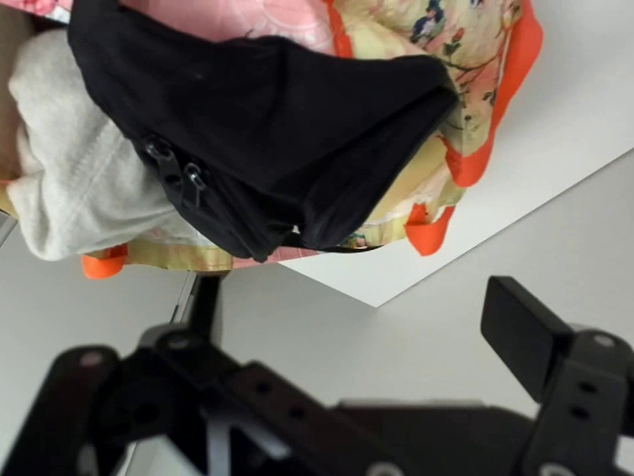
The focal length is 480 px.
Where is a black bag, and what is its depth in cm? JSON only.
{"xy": [278, 129], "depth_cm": 22.7}
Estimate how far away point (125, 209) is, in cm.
29.5
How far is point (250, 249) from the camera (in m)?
0.277
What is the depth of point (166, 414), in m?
0.116
